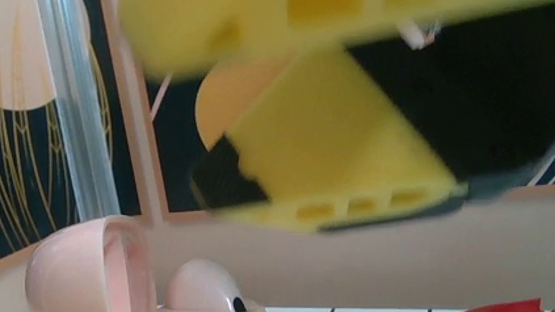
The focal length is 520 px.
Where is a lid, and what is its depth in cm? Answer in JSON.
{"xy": [92, 296], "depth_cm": 7.5}
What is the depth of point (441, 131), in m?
0.127
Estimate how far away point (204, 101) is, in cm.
65.8
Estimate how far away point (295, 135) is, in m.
0.133
